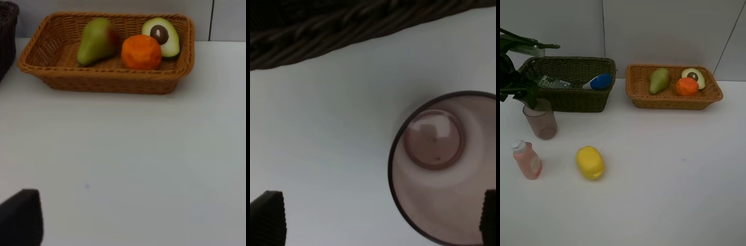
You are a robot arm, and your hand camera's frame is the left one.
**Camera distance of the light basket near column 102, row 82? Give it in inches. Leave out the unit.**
21.0

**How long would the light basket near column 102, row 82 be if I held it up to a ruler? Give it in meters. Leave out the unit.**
0.296

